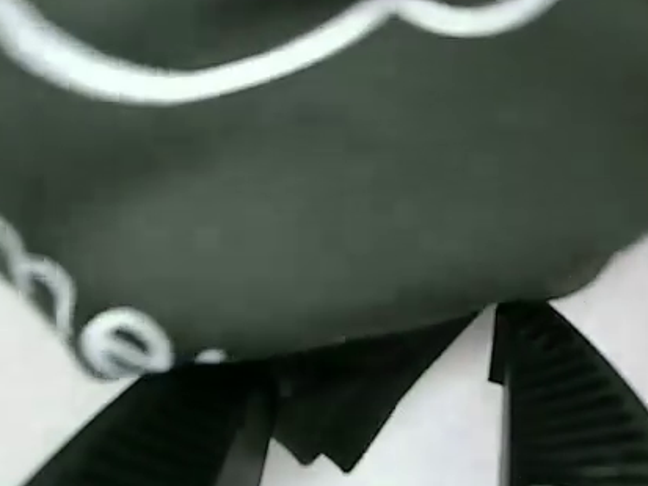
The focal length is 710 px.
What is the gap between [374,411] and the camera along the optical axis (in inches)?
5.12

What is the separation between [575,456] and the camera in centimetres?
8.7

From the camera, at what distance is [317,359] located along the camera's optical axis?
0.12m

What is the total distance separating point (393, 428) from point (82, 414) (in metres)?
0.06

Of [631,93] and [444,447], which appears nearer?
[631,93]

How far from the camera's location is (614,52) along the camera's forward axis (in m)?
0.10

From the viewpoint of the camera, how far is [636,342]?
13.0cm

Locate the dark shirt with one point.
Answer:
[345, 187]

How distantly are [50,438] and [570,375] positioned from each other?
0.10m

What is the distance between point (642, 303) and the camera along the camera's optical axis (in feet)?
0.41

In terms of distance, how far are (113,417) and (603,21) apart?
88 millimetres

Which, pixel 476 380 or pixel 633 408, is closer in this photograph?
pixel 633 408

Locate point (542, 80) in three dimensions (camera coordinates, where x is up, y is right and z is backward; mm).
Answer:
(24, 32, -104)

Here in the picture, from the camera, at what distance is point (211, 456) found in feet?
0.30

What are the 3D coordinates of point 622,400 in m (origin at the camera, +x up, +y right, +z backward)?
(-0.021, 0.039, -0.096)

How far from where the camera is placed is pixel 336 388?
128mm
